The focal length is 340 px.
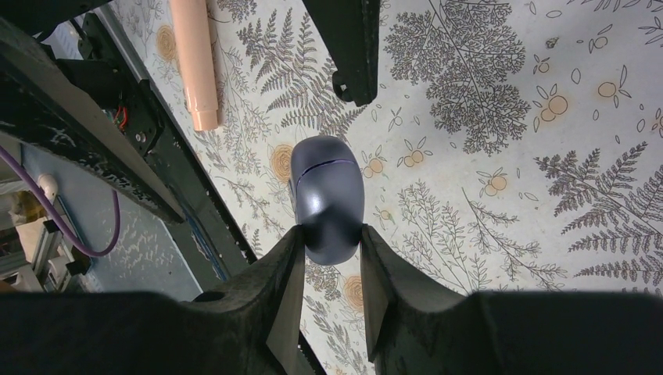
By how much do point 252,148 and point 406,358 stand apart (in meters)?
0.323

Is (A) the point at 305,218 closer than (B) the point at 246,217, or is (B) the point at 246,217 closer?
(A) the point at 305,218

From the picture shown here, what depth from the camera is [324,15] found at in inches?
5.10

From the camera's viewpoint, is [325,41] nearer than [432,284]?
No

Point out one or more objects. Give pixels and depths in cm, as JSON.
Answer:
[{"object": "case", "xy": [327, 195], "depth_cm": 12.7}]

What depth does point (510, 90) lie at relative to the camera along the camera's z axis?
0.217 metres

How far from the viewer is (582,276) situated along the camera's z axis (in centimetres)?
22.1

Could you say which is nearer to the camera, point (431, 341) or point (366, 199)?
point (431, 341)

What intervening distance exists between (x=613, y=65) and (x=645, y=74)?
1.5 centimetres

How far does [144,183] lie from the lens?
0.107 meters

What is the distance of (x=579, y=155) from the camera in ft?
0.675

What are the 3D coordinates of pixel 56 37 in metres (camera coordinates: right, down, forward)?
(-0.438, -0.243, 0.527)

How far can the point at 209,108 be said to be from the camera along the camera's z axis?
0.352 meters

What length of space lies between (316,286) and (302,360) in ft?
0.358

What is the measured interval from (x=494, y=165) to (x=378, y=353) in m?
0.193

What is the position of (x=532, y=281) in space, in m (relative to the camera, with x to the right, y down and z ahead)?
(0.141, 0.064, 0.239)

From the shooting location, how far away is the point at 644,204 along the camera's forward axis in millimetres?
195

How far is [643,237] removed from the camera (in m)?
0.199
